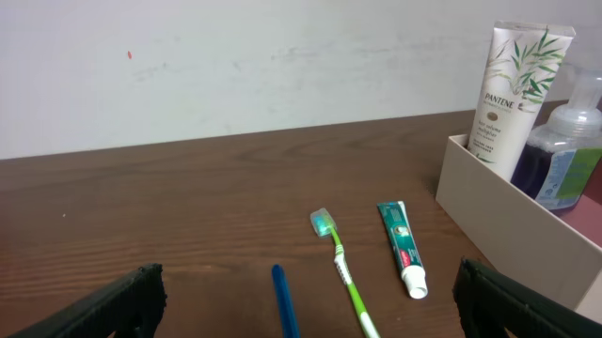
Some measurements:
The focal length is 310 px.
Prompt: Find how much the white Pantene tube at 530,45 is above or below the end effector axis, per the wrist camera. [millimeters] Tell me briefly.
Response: Jog 54 millimetres up.

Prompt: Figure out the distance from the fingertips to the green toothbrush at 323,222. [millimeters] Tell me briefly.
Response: About 270 millimetres from the green toothbrush at 323,222.

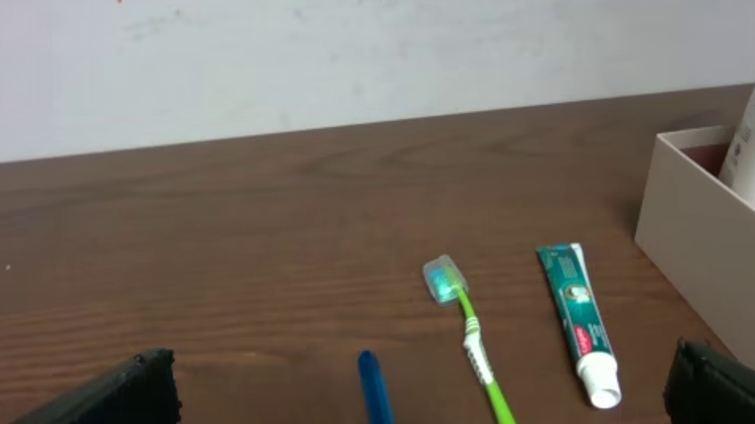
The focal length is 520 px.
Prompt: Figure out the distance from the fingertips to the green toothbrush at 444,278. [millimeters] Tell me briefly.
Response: About 270 millimetres from the green toothbrush at 444,278.

